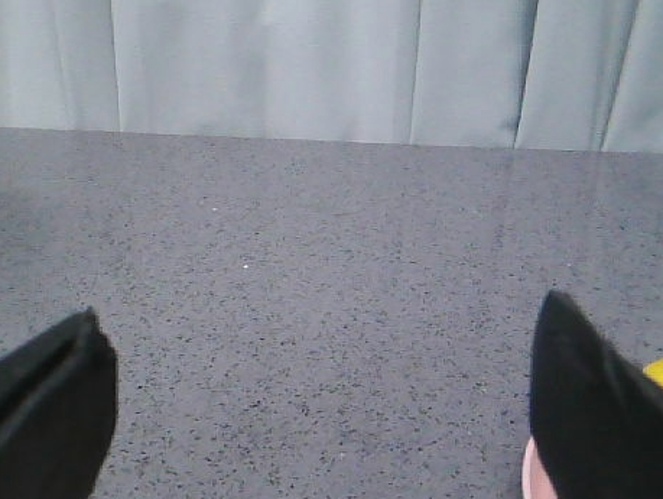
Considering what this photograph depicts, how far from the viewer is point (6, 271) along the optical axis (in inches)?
20.60

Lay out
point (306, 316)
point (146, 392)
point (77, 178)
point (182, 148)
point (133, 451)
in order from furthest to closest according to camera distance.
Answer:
point (182, 148)
point (77, 178)
point (306, 316)
point (146, 392)
point (133, 451)

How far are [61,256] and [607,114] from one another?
0.567 meters

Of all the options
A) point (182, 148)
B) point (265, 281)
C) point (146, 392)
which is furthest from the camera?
point (182, 148)

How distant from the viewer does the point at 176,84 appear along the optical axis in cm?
75.7

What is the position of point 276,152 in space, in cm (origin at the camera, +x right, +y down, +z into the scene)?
(-5.8, -10.3, 74.5)

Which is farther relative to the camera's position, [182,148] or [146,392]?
[182,148]

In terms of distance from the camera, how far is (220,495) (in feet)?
1.139

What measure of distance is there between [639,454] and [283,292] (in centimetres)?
42.5

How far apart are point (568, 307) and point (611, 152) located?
728mm

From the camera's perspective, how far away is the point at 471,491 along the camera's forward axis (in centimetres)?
35.1

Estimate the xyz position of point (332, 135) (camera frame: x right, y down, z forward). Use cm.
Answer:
(0.2, -12.7, 78.1)

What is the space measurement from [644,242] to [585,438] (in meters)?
0.543

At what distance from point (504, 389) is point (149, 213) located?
341mm

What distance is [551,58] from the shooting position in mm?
721

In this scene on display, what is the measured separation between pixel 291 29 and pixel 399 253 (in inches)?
11.86

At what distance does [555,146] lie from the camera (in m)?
0.776

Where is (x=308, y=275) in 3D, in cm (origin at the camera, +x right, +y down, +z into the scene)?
(-1.7, 1.9, 52.6)

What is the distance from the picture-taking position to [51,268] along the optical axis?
20.81 inches

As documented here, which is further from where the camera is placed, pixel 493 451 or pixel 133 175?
pixel 133 175

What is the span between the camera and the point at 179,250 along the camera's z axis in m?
0.555

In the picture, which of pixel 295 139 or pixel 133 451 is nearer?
pixel 133 451

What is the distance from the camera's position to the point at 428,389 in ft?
1.367
